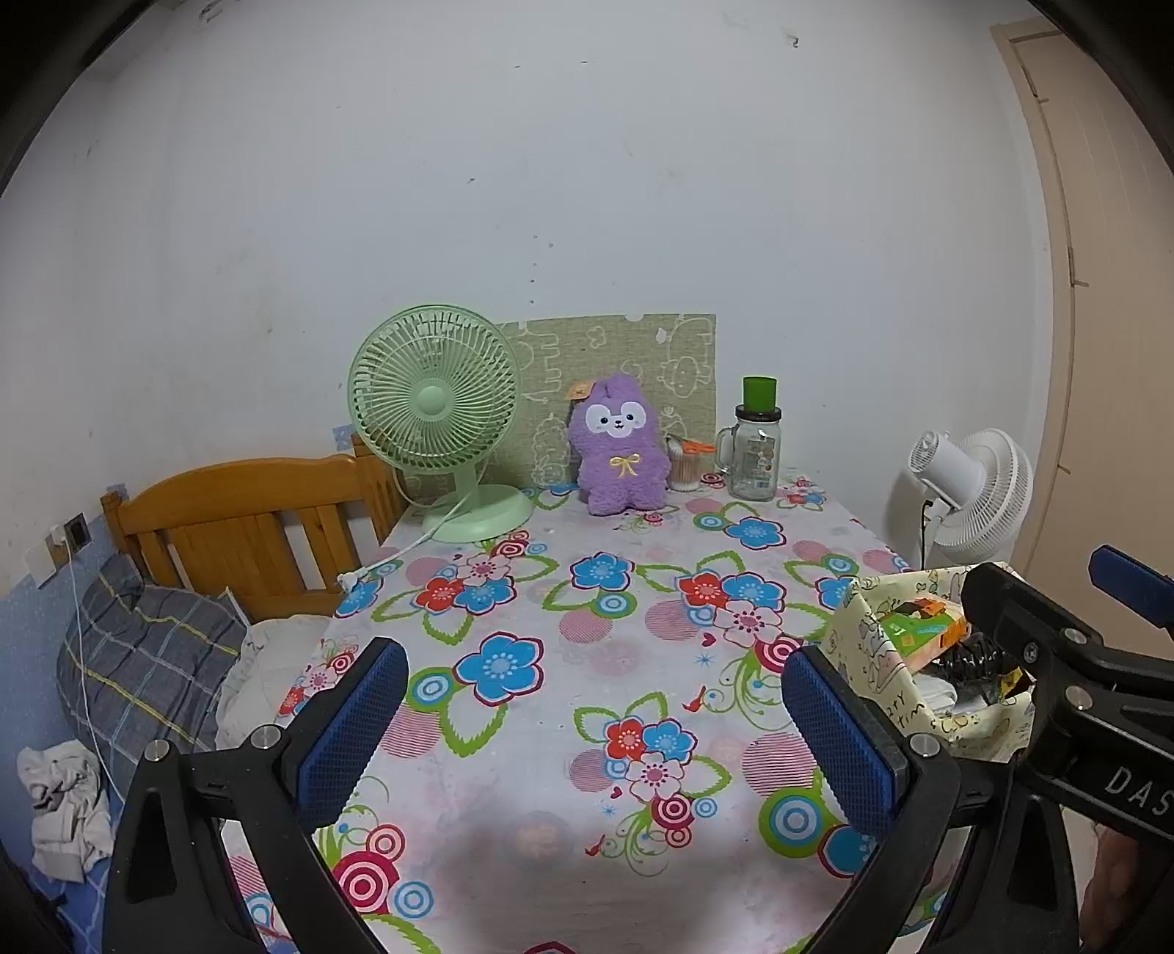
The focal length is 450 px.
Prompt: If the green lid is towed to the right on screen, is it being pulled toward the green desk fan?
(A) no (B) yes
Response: (A) no

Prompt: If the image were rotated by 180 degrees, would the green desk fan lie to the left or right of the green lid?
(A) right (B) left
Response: (A) right

